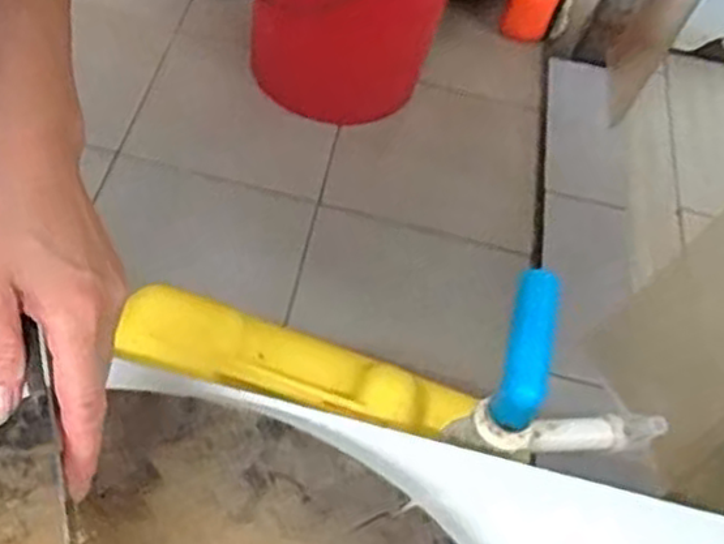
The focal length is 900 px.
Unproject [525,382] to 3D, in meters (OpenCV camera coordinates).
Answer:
(0.095, 0.065, 0.567)

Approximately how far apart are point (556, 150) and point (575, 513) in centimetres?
109.1

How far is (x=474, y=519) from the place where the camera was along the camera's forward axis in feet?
1.82

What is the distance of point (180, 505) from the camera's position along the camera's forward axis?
43.7 centimetres

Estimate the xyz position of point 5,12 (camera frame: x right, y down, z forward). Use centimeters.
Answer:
(-15.6, -11.4, 36.9)

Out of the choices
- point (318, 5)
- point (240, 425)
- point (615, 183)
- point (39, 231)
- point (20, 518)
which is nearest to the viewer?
point (39, 231)

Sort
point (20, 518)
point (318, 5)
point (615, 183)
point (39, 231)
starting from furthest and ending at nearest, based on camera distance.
point (615, 183) > point (318, 5) > point (20, 518) > point (39, 231)

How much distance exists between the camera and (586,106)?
1.56 m

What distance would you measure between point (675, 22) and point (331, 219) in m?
0.60

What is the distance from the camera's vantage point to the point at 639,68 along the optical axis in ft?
4.86

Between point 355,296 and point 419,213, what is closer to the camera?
point 355,296

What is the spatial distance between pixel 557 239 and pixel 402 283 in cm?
36.6

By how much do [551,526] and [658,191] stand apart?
1.04m

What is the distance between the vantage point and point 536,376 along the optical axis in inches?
22.35

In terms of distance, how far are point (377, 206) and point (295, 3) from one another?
13.66 inches

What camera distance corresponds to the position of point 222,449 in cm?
45.5

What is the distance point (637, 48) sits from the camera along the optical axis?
4.880ft

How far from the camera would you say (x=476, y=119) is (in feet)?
5.02

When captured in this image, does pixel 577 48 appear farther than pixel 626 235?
Yes

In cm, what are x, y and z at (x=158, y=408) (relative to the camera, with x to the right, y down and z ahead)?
(-10.5, 7.1, 45.9)

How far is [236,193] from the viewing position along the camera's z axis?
1361mm

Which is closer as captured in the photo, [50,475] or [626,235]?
[50,475]

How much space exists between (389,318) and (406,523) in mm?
755
